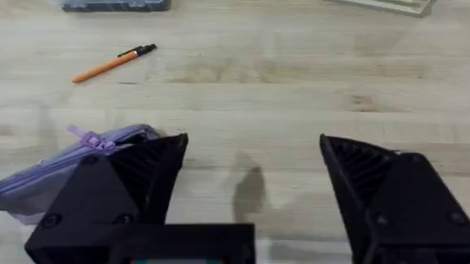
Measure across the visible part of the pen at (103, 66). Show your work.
True size: about 14.4 cm
Edge pixels: (72, 80), (154, 44)
Size in pixels = sqrt((154 - 72)^2 + (80 - 44)^2) = 90 px
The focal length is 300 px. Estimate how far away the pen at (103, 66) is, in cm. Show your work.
Depth = focal length * true size / size in pixels = 300 * 14.4 / 90 = 48.0 cm
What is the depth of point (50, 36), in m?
0.52
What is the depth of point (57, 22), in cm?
52.9
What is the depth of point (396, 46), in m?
0.47
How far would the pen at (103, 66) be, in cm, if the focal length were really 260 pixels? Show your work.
Depth = focal length * true size / size in pixels = 260 * 14.4 / 90 = 41.6 cm
